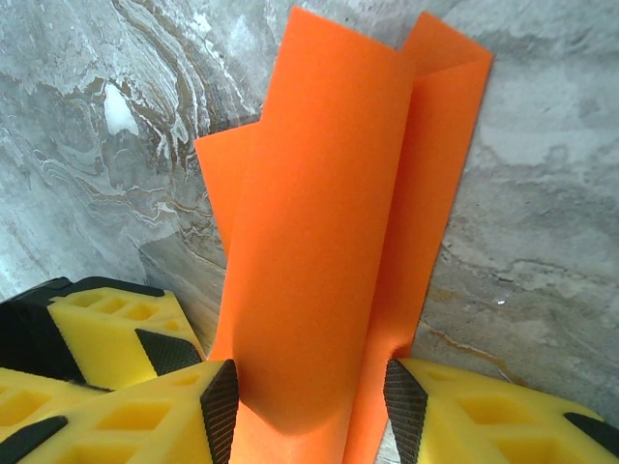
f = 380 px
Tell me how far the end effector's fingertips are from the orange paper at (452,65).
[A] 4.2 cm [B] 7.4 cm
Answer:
B
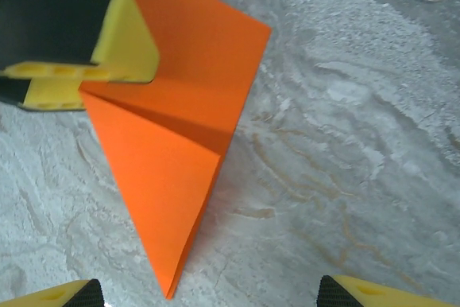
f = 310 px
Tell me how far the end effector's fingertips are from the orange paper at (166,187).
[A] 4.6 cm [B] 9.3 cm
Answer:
B
